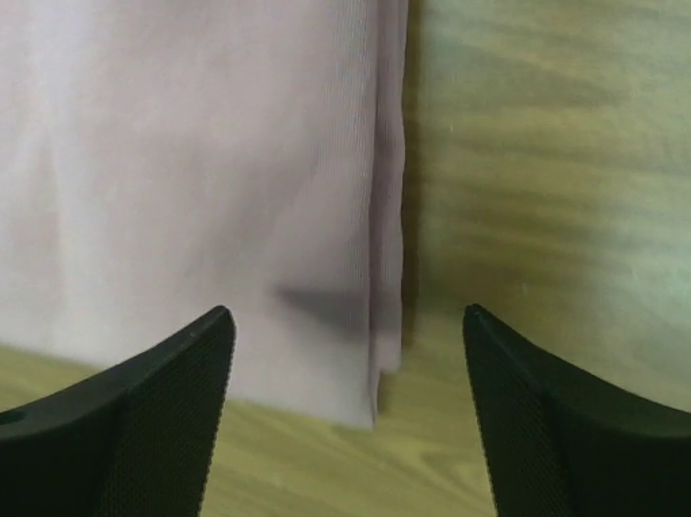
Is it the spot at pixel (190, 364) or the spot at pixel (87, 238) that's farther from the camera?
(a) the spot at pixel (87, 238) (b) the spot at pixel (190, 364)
(a) the spot at pixel (87, 238)
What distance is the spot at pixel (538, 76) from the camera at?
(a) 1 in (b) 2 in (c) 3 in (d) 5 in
(d) 5 in
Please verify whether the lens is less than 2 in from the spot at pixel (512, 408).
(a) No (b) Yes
(a) No
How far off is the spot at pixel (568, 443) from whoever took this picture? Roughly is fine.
3 in
